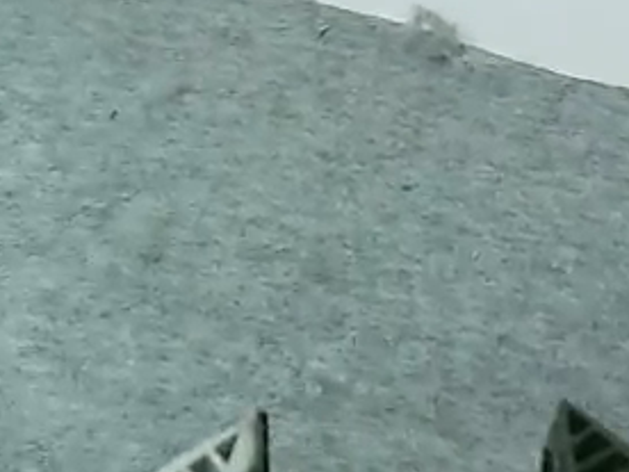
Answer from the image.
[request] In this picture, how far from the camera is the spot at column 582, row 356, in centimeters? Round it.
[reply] 33 centimeters.
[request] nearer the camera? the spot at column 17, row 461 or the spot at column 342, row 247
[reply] The spot at column 17, row 461.
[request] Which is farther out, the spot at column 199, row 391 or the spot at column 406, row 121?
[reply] The spot at column 406, row 121.
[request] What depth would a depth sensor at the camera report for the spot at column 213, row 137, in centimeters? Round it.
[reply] 43 centimeters.
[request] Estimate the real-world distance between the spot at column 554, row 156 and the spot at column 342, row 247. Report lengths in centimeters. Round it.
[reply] 12 centimeters.
